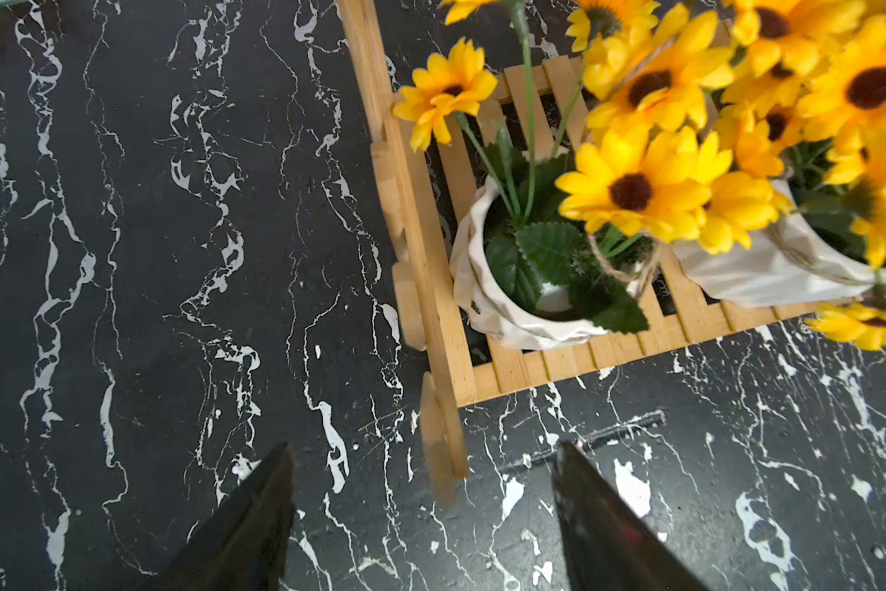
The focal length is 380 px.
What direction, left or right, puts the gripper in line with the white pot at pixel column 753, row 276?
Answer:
Right.
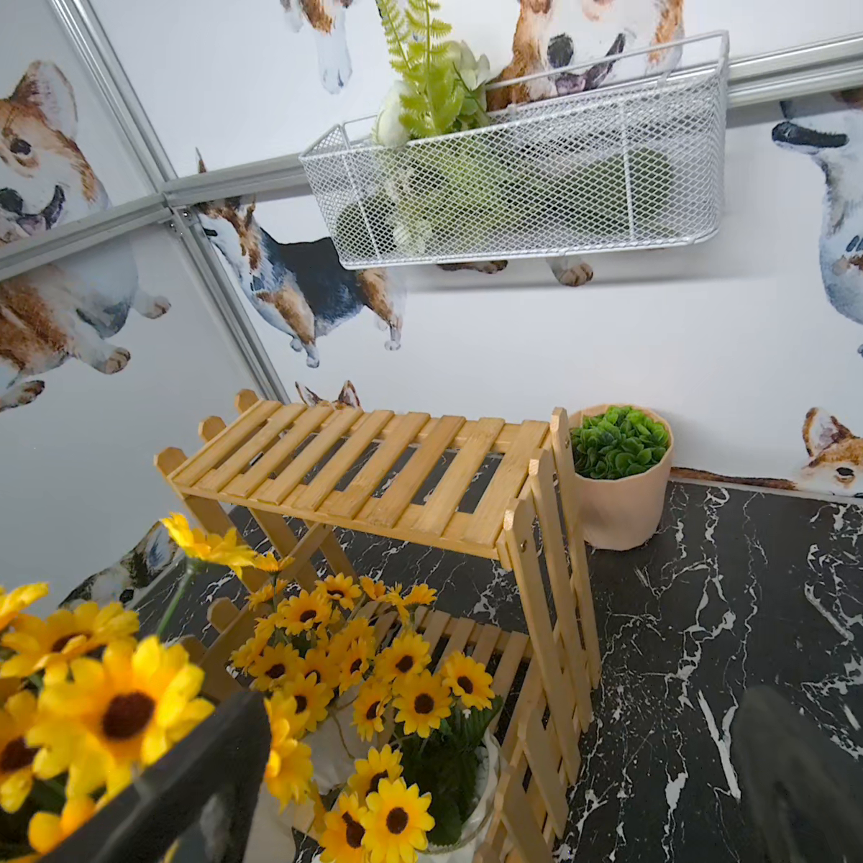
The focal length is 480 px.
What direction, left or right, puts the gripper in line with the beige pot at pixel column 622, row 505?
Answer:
Right.
